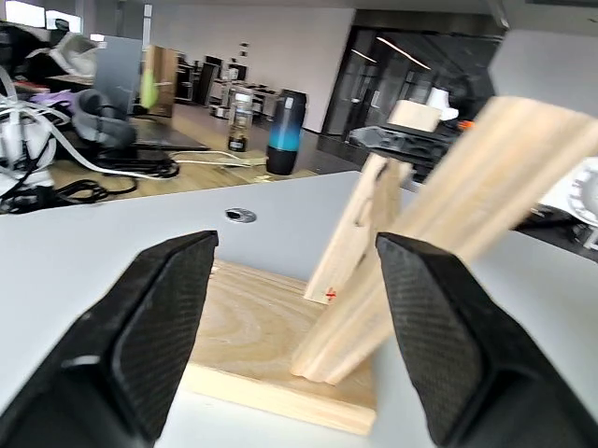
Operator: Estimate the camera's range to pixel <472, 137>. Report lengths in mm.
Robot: 125 mm
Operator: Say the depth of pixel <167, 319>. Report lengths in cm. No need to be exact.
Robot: 7 cm
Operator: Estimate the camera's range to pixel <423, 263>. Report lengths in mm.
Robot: 69 mm
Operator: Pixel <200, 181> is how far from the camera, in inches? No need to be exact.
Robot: 27 in
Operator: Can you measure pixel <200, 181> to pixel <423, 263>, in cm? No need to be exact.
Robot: 69 cm
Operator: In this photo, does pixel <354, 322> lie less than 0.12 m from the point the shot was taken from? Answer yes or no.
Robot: No
